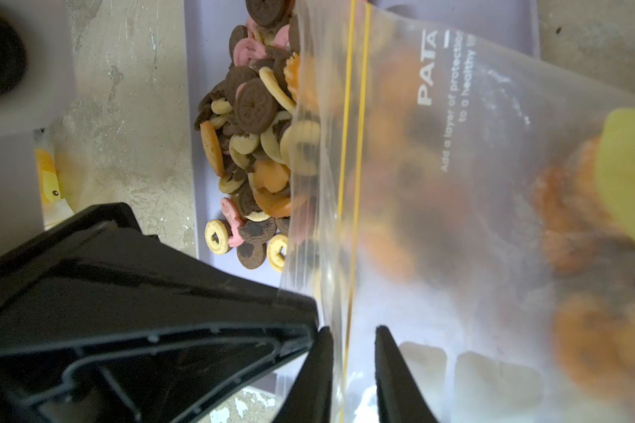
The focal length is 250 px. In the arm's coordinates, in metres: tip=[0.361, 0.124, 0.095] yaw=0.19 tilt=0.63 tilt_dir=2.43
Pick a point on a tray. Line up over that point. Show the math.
Tray: pixel (482, 3)
Spot straight below the gripper: (401, 282)
Offset right in the picture ~ 0.047 m
Offset up in the picture ~ 0.156 m
Picture right, in the arm's axes = (cos(yaw), sin(yaw)) = (cos(0.19), sin(0.19)) = (0.982, 0.189)
Picture up, in the arm's axes = (-sin(yaw), cos(yaw)) = (-0.189, 0.982)
Move = offset right * picture right + offset up * picture up = 0.047 * (0.982, 0.189) + 0.156 * (-0.189, 0.982) = (0.017, 0.162) m
Target = tip + move = (0.361, 0.124) + (0.017, 0.162) = (0.378, 0.286) m
Length of the move = sqrt(0.017**2 + 0.162**2) = 0.163 m
Lined up before moving (within 0.02 m)? 0.163 >= 0.02, so no
